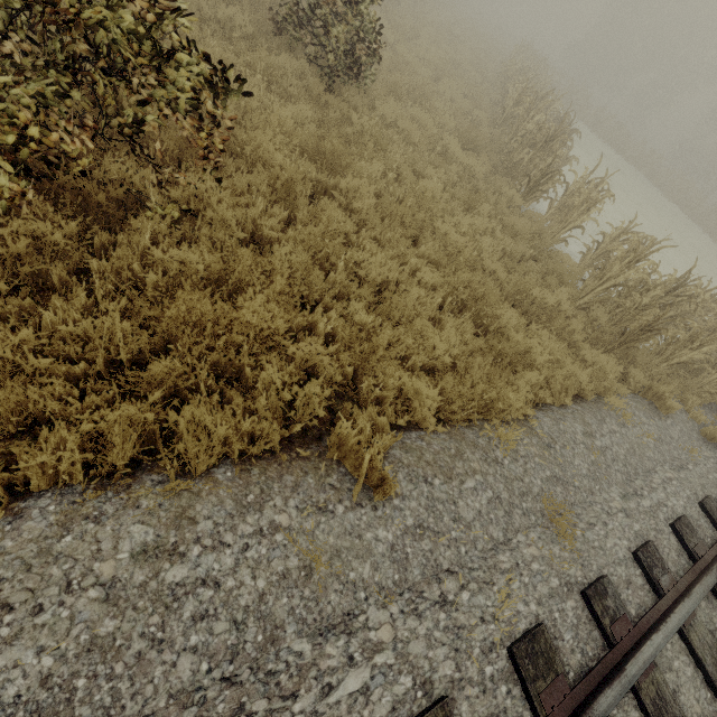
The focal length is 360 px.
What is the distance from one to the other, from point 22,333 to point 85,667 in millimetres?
1946

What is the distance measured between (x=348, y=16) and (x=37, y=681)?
9.13 metres

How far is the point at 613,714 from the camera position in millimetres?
2641

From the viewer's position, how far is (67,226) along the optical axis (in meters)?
2.95

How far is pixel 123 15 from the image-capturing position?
2.31 m

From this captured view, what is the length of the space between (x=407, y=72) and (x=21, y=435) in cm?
1310

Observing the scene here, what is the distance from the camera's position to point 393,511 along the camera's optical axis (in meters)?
2.88

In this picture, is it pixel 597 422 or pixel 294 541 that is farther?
pixel 597 422

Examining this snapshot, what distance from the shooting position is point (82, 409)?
259 centimetres

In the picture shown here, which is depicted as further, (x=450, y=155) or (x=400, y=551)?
(x=450, y=155)

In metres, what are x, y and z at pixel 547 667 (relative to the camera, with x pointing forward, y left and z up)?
(2.54, -1.34, -2.19)

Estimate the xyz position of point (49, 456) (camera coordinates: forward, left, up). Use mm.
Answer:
(2273, 1957, -622)

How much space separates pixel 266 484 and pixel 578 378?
17.8 ft

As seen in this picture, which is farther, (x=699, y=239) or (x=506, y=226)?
(x=699, y=239)

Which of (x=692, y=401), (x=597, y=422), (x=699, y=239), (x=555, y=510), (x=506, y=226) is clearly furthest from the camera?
(x=699, y=239)

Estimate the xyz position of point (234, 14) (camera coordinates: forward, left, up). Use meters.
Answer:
(7.06, 2.44, 6.79)

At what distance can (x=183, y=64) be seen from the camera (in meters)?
2.99

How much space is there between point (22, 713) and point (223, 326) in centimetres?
239

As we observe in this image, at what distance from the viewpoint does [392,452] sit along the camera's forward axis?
3.30 meters

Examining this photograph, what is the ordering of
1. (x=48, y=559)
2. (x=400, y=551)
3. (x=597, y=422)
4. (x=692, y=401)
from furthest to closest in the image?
(x=692, y=401)
(x=597, y=422)
(x=400, y=551)
(x=48, y=559)

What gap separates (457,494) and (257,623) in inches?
75.4

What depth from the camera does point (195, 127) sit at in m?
3.61
